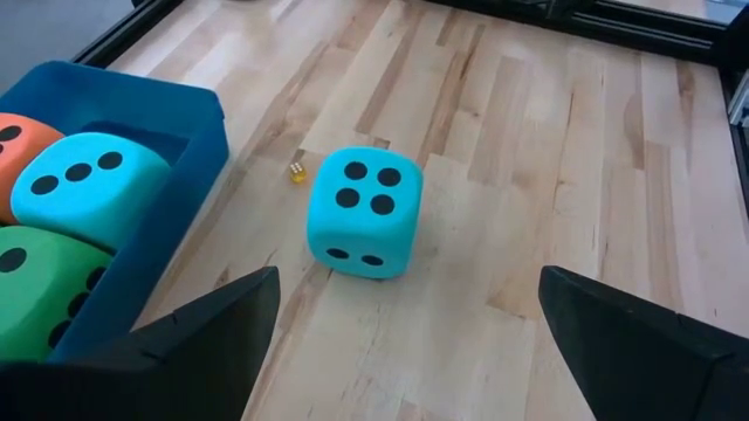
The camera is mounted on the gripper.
Prompt: Would the green die at (53, 267) be in the half of this photo touching the neighbouring image if the neighbour went on the right?
Response: no

Prompt: Turning the camera which way, left or right, would succeed in moving the orange die at (27, 135) toward the centre of the frame?
Response: left

Prompt: Which way should the camera turn, left or right, for the green die at (53, 267) to still be visible after whatever is at the centre of the current view has left the frame?
Response: left

Prompt: To bring the orange die at (27, 135) within the gripper's grasp, should the gripper travel toward the camera image's right side?
Response: no

